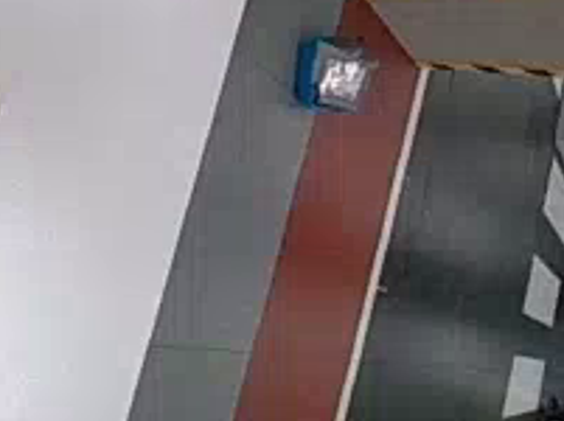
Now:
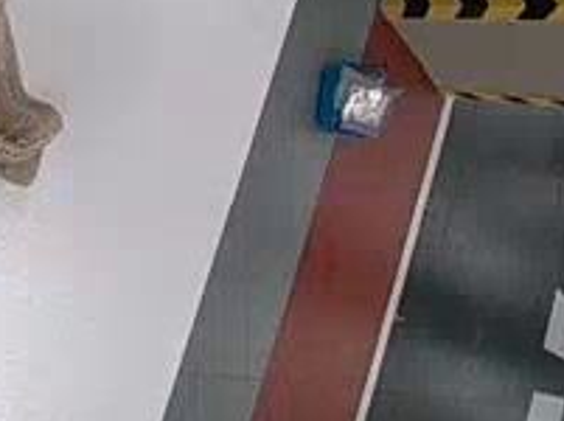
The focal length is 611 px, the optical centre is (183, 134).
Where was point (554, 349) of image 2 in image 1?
[532, 314]
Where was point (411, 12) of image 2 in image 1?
out of view
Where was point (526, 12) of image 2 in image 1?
out of view
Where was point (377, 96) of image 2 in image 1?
[353, 70]
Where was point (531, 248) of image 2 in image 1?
[509, 216]
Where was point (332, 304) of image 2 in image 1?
[315, 277]
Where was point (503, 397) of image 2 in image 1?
[484, 362]
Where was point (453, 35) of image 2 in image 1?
[425, 7]
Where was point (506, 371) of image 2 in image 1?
[487, 338]
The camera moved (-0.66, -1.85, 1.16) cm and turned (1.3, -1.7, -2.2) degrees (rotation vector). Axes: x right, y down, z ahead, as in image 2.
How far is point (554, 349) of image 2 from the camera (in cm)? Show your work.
In image 1: (532, 314)
Lens distortion: small
Corrected for the turn = (532, 314) rotated by (-1.3, 1.7, 2.2) degrees = (551, 346)
Disparity in x = 551 - 554 = -3 px, too small to triangulate
Depth by eye ~ 561.9 cm
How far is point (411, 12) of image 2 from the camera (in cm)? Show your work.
In image 1: out of view, so can't triangulate
Depth by eye ~ 211.9 cm
